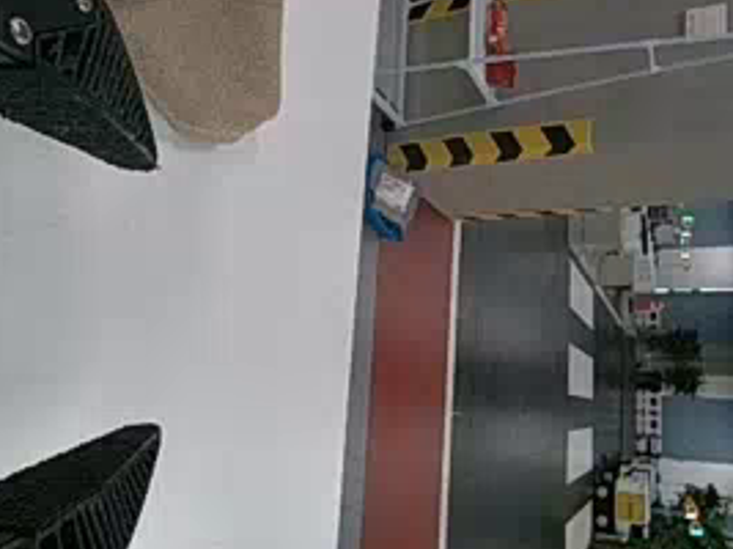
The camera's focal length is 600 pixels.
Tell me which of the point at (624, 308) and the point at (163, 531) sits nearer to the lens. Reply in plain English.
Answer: The point at (163, 531) is nearer the lens.
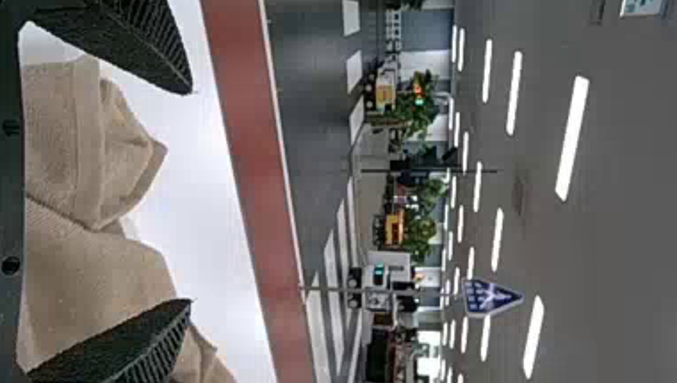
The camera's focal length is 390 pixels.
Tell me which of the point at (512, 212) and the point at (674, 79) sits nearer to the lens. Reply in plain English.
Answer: The point at (674, 79) is nearer the lens.
